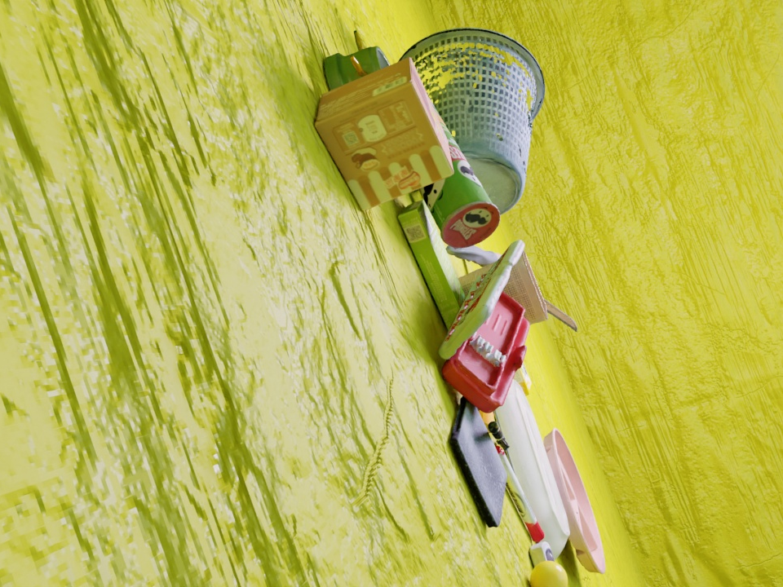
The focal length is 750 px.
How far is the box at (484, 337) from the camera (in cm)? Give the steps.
Endpoints: (524, 244), (454, 389)
Real size ≈ 17.6 cm
Size in pixels = sqrt((524 - 454)^2 + (389 - 244)^2) = 161 px
Depth = focal length * real size / size in pixels = 750 * 17.6 / 161 = 82.0 cm
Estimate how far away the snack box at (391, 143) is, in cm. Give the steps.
Endpoints: (357, 78), (408, 193)
Real size ≈ 11.6 cm
Size in pixels = sqrt((408 - 357)^2 + (193 - 78)^2) = 126 px
Depth = focal length * real size / size in pixels = 750 * 11.6 / 126 = 69.0 cm
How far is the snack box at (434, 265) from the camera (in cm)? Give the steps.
Endpoints: (407, 206), (456, 316)
Real size ≈ 14.4 cm
Size in pixels = sqrt((456 - 407)^2 + (316 - 206)^2) = 120 px
Depth = focal length * real size / size in pixels = 750 * 14.4 / 120 = 90.0 cm
